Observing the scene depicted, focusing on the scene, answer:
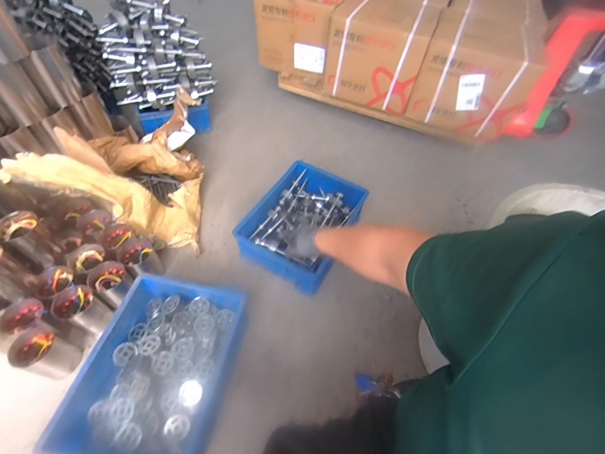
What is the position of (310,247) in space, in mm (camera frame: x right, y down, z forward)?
(18, 46, 670)

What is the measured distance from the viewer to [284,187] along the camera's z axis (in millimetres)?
1004

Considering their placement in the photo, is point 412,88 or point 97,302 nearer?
point 97,302

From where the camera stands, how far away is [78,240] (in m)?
0.88

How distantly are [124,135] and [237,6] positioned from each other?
128.8cm

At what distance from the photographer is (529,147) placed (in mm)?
1290

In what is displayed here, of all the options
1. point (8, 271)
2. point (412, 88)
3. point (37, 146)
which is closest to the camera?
point (8, 271)

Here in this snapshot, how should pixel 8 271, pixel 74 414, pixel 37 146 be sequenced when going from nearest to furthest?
pixel 74 414 → pixel 8 271 → pixel 37 146

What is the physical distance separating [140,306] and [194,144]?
0.76m

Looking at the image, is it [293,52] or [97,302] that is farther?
[293,52]

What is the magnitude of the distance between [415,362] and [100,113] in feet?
4.11

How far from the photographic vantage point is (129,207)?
0.87 m

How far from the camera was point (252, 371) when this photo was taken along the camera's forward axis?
2.500 ft

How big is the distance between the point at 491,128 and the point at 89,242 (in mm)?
1404

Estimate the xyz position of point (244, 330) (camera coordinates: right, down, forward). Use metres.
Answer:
(-0.152, 0.273, 0.792)

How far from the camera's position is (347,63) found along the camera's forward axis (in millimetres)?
1123

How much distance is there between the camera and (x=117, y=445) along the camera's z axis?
627mm

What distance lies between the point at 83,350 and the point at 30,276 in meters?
0.23

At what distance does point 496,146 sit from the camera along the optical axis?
1.16m

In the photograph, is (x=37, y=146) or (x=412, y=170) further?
(x=412, y=170)

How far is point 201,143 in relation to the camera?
1.29m

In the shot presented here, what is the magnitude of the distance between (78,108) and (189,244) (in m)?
0.55

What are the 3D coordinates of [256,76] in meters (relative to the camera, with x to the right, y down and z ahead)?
(-0.231, -0.754, 1.501)
